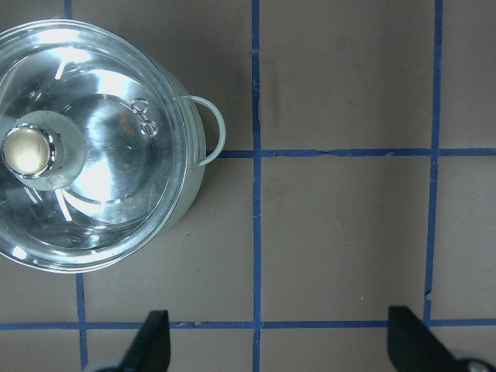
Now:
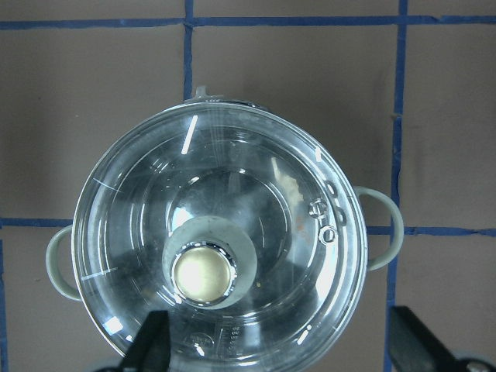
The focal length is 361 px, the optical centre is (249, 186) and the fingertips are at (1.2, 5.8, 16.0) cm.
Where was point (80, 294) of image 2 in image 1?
out of view
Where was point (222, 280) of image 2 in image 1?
[43, 158]
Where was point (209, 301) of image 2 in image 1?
[30, 174]
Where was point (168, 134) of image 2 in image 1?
[22, 51]
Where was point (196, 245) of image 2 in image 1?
[27, 127]
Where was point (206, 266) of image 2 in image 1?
[32, 145]
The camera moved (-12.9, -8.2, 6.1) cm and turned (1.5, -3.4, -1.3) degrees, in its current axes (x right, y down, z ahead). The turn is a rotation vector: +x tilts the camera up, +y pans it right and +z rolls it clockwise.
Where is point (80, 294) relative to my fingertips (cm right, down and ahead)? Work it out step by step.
Match in image 1: out of view, so can't triangulate
Estimated depth ≈ 29.9 cm
Right of the camera = (x - centre x) × depth / focal length = (80 - 249) × 29.9 / 361 = -14.0 cm
Down from the camera = (y - centre y) × depth / focal length = (294 - 186) × 29.9 / 361 = 8.9 cm
From the fingertips = (right, down, depth) - fingertips = (-14.0, 8.9, 29.9) - (1.2, 5.8, 16.0) = (-15.2, 3.1, 13.9) cm
Between the fingers? no
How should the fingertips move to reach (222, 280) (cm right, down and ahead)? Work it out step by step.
Match in image 1: (43, 158)
Lens distortion: small
With the camera's turn undone = (43, 158) rotated by (-1.5, 3.4, 1.3) degrees = (71, 164)
Shift in x = 71 - 222 = -151 px
Pixels from centre = 71 - 249 = -178 px
Depth = (focal length × move right - pixels from centre × move ahead) / shift = (361 × (-12.9) - (-178) × 6.1) / (-151) = (-4656.9 - (-1085.8)) / (-151) = -3571.1 / (-151) = 23.6 cm
Right of the camera = (x - centre x) × depth / focal length = (222 - 249) × 23.6 / 361 = -1.8 cm
Down from the camera = (y - centre y) × depth / focal length = (280 - 186) × 23.6 / 361 = 6.1 cm
From the fingertips = (right, down, depth) - fingertips = (-1.8, 6.1, 23.6) - (1.2, 5.8, 16.0) = (-3.0, 0.3, 7.6) cm
Between the fingers? no
